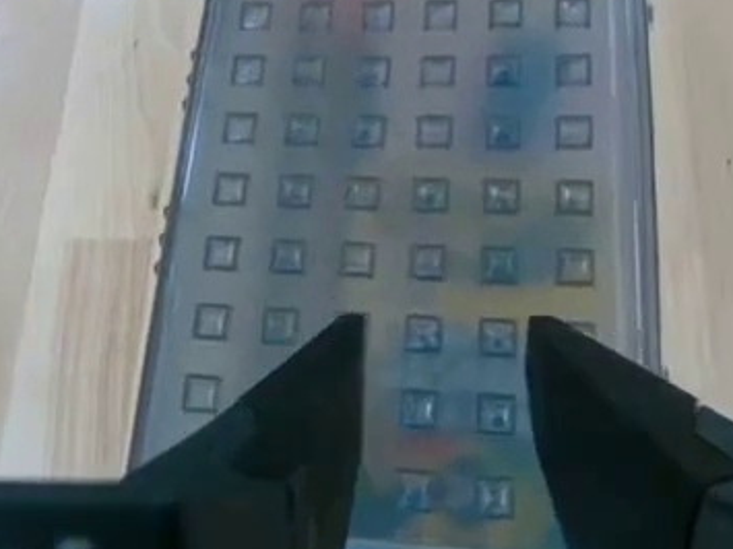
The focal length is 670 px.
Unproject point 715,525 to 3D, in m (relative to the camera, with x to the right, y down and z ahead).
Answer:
(0.029, 0.021, 0.054)

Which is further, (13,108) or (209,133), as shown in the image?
(13,108)

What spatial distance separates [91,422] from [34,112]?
12.9 cm

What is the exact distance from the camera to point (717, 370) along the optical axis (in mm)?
188

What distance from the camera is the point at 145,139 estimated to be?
255 millimetres

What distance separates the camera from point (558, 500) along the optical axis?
92 millimetres

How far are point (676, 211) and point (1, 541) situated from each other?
0.20m

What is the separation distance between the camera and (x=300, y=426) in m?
0.07

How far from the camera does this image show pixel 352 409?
3.54 inches

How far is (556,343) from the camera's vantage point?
0.306 ft

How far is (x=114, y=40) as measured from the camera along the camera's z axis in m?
0.27

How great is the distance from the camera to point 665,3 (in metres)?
0.23

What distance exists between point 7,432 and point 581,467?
21.5cm

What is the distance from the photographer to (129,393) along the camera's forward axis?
0.751 ft

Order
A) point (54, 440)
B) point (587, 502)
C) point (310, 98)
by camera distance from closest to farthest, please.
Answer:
1. point (587, 502)
2. point (310, 98)
3. point (54, 440)

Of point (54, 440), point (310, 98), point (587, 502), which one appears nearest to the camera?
point (587, 502)

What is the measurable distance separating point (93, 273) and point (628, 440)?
0.710 ft

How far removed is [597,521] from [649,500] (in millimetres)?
15

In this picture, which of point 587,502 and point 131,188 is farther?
point 131,188

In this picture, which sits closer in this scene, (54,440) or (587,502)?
(587,502)

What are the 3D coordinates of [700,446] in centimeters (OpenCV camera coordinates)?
(3.3, 1.7, 6.4)

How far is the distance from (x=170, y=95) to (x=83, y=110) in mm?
37

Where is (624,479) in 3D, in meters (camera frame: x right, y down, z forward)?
(0.027, 0.022, 0.070)
